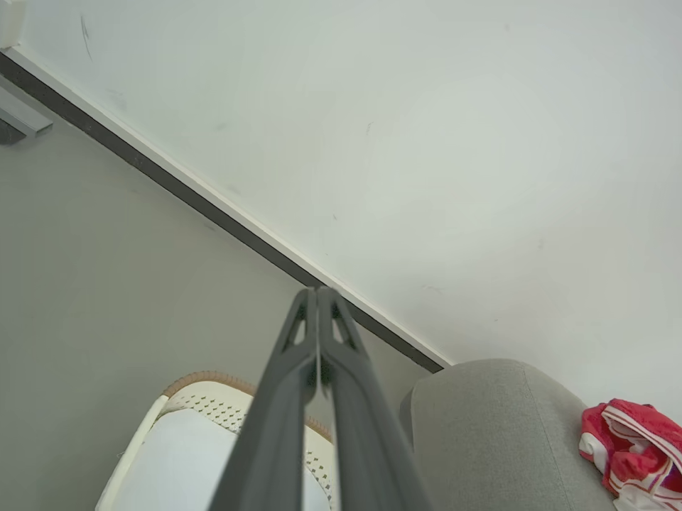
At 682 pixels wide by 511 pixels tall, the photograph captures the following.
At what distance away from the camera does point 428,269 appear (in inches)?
31.63

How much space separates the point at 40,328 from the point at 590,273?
3.285 ft

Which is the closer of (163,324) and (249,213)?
(163,324)

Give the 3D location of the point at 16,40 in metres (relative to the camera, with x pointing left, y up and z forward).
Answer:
(0.572, 0.385, 0.550)

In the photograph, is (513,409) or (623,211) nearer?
(513,409)

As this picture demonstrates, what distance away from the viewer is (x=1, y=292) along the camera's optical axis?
0.406 m

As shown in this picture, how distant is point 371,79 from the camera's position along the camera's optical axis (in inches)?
22.76

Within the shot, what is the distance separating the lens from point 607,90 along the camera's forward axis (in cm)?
56.9

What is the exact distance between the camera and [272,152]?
0.662m

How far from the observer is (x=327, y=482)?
1.517ft

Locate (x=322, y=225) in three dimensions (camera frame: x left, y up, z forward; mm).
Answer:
(39, 65, 754)

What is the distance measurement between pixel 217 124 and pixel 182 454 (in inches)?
21.59

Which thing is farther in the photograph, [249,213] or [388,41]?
[249,213]

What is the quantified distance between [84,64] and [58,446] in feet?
2.057

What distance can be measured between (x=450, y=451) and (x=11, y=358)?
649 millimetres

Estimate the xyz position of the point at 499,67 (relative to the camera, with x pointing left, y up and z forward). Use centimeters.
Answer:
(-24.5, 29.0, 56.0)

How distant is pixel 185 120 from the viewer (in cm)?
63.4

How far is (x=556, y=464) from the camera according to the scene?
485 millimetres

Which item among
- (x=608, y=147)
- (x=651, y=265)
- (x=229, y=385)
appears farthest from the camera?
(x=651, y=265)

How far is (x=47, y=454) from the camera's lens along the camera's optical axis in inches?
13.72

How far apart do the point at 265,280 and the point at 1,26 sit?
64.6cm

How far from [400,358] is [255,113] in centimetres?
70.9

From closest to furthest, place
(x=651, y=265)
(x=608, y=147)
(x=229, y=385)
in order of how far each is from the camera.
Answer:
(x=229, y=385) < (x=608, y=147) < (x=651, y=265)
